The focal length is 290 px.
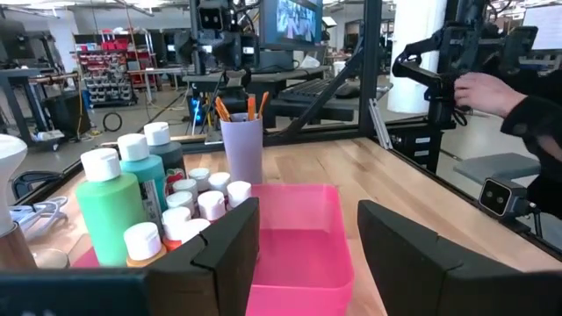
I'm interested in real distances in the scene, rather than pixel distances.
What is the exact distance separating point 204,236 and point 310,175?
0.431 metres

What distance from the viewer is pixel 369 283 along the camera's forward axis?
0.935 ft

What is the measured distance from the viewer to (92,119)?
3270 mm

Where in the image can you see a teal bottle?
(142, 175)

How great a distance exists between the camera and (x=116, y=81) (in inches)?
140.94

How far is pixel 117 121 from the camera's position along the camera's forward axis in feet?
10.416

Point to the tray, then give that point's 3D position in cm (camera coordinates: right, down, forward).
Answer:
(304, 250), at (2.3, 10.2, 32.1)

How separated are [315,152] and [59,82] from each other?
3.756m

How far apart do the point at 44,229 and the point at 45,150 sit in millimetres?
2936

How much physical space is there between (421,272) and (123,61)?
4.289 m

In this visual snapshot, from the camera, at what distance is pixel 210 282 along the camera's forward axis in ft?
0.185

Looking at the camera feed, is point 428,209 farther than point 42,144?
No

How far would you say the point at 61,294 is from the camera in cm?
3.6

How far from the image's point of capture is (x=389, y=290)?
8.2 centimetres

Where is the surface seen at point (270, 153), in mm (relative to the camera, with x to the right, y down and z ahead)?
(-26, -15, 586)

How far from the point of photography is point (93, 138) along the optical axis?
2786 mm

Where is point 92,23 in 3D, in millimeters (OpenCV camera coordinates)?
(-2406, -1733, 3544)

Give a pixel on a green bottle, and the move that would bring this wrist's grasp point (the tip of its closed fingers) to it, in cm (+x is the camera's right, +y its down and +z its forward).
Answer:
(110, 211), offset (-15.0, 2.2, 11.9)

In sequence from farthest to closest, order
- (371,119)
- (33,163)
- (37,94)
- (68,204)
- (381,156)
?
1. (37,94)
2. (33,163)
3. (371,119)
4. (381,156)
5. (68,204)

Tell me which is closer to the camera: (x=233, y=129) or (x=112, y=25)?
(x=233, y=129)
